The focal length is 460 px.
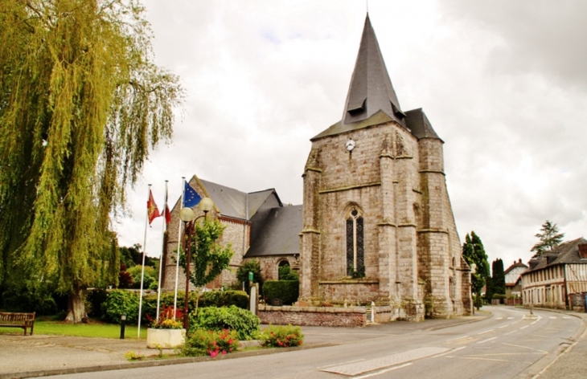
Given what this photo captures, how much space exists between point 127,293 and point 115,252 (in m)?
3.14

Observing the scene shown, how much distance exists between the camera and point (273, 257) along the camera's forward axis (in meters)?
40.7

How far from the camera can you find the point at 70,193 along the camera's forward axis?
12914 mm

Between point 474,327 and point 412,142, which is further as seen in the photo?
point 412,142

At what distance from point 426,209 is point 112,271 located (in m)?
18.5

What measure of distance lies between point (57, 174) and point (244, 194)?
36259 millimetres

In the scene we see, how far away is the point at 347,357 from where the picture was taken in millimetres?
10656

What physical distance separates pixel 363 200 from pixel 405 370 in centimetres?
1926

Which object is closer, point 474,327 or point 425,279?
point 474,327

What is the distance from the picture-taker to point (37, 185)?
12953 millimetres

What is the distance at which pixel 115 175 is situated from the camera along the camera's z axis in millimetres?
17562

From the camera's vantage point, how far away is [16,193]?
12617 millimetres

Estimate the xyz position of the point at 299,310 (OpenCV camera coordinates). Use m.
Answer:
(0.29, 5.82, 22.30)

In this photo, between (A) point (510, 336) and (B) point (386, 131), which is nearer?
(A) point (510, 336)

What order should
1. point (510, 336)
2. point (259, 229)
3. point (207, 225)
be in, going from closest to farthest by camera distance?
1. point (510, 336)
2. point (207, 225)
3. point (259, 229)

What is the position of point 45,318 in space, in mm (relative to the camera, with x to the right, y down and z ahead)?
(-11411, 5937, 21344)

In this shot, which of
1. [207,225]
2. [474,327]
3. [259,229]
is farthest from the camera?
[259,229]

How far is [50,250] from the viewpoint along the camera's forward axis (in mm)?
12164

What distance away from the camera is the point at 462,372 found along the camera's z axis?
841cm

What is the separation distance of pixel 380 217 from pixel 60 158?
59.3 ft

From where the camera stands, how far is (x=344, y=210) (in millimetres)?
28406

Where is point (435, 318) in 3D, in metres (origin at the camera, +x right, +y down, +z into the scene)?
(8.10, 7.36, 26.47)

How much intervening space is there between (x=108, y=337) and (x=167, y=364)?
6.18 meters
